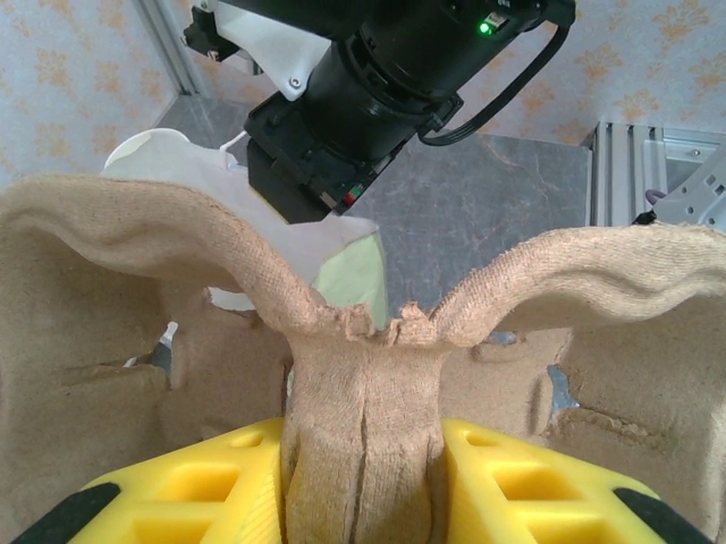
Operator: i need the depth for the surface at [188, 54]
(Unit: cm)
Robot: 79.7 centimeters.
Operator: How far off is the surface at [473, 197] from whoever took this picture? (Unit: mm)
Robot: 629 millimeters.
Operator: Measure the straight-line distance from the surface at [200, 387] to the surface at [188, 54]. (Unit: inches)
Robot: 33.1 inches.
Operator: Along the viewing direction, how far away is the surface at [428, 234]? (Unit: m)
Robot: 0.603 meters.
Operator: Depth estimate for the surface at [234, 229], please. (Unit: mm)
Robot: 72 millimeters.
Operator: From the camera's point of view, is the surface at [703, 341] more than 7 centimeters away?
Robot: Yep.
